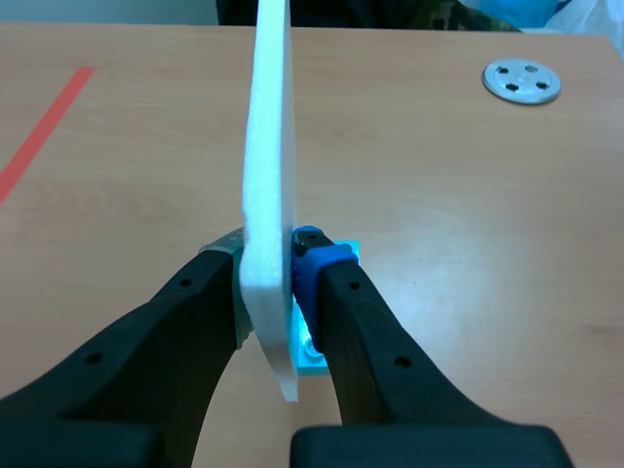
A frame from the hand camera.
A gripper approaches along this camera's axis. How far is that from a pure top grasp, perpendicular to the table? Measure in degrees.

33

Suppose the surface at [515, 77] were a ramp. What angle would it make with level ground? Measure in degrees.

2

